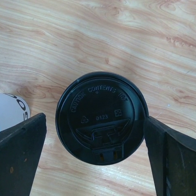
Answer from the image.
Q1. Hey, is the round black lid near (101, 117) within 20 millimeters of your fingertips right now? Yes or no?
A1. yes

